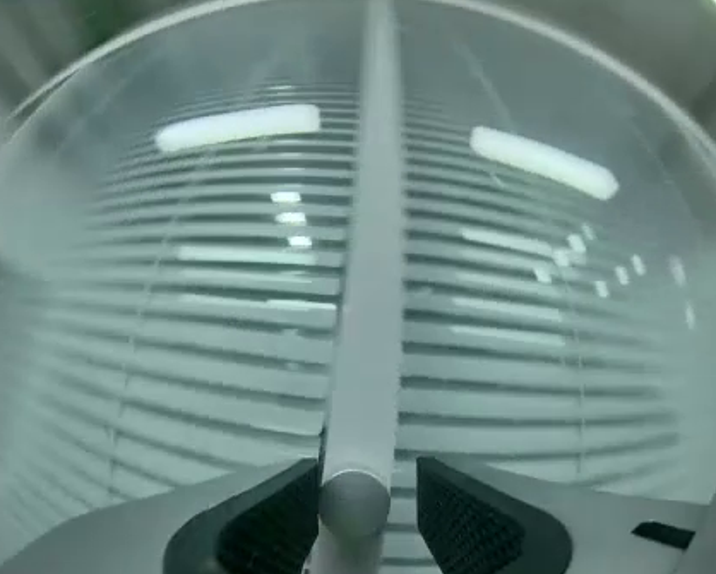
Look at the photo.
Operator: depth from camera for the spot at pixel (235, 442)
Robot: Along the camera's viewing axis, the spot at pixel (235, 442) is 137 mm out.
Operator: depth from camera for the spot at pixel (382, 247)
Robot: Along the camera's viewing axis, the spot at pixel (382, 247) is 137 mm out.
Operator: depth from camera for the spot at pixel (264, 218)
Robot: Along the camera's viewing axis, the spot at pixel (264, 218) is 216 mm out.
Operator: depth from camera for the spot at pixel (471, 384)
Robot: Along the camera's viewing axis, the spot at pixel (471, 384) is 165 mm out.
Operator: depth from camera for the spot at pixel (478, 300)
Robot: Along the camera's viewing axis, the spot at pixel (478, 300) is 196 mm out.
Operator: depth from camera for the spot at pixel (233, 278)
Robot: Along the camera's viewing axis, the spot at pixel (233, 278) is 191 mm out.
